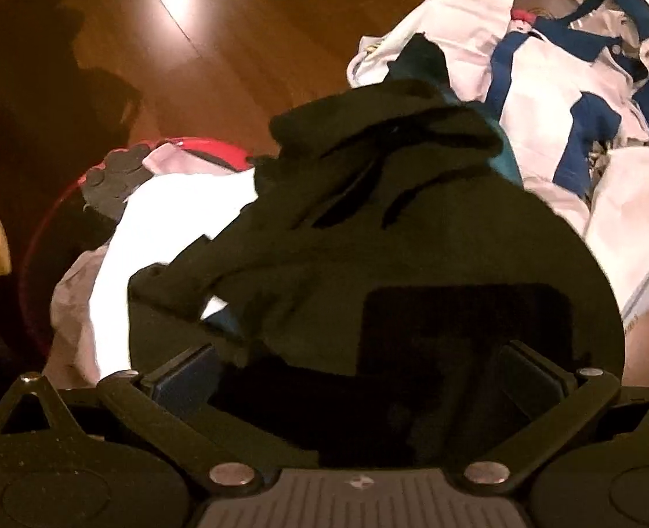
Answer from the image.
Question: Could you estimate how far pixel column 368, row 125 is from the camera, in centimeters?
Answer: Its depth is about 19 centimeters.

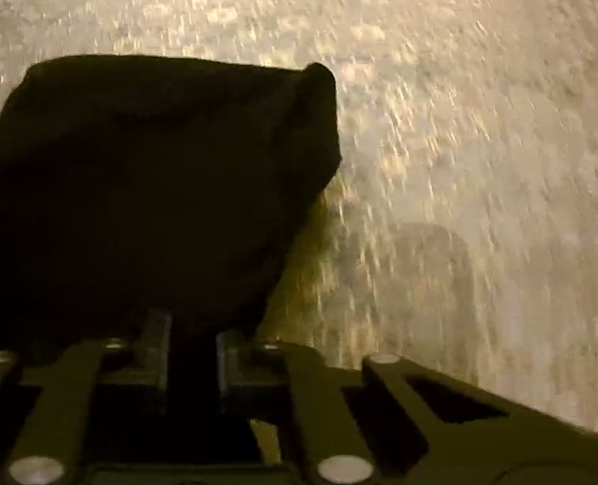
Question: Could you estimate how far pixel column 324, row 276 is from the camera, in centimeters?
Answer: Its depth is about 20 centimeters.

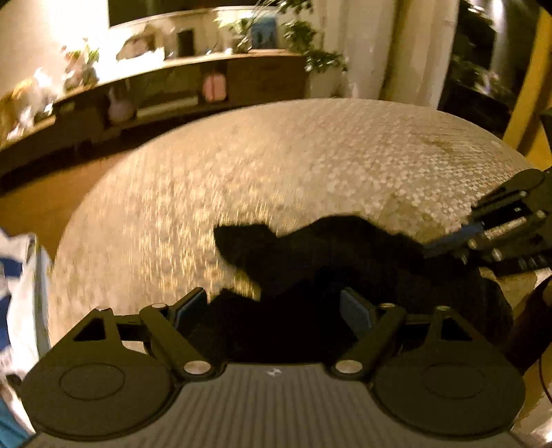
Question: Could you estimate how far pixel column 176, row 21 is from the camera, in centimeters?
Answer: Its depth is about 119 centimeters.

